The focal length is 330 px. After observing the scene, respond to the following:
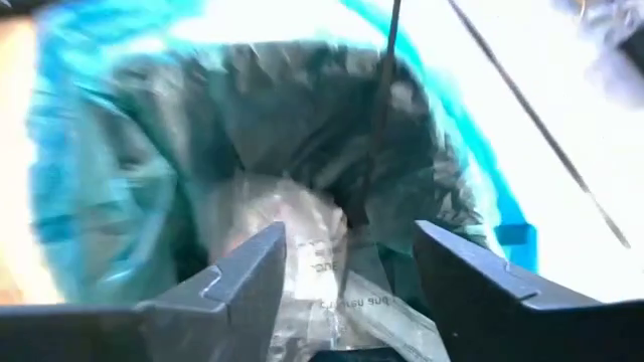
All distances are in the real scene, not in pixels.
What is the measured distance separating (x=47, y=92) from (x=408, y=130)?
0.607 feet

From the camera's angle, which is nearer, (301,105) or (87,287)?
(87,287)

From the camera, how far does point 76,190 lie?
0.135m

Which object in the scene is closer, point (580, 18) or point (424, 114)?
point (424, 114)

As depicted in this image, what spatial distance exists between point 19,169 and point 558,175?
2096 mm

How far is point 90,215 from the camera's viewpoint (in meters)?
0.134

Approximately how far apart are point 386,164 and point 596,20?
3.225m

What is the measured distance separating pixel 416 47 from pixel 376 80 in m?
0.030

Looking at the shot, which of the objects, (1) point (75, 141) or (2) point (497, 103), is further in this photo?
(2) point (497, 103)

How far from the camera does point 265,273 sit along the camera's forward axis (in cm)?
7.7

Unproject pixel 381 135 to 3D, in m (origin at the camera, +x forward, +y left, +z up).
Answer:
(0.219, -0.040, 0.031)

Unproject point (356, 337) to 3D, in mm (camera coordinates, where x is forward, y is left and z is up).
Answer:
(239, -26, -115)

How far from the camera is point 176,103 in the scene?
15.7cm

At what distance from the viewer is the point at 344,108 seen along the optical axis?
0.733ft

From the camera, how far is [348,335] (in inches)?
9.49

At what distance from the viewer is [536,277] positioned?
67mm

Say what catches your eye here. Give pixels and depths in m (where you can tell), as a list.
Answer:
- teal bag [120, 181]: 0.134 m
- clear wrapper [301, 250]

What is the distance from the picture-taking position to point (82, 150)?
13.5 centimetres
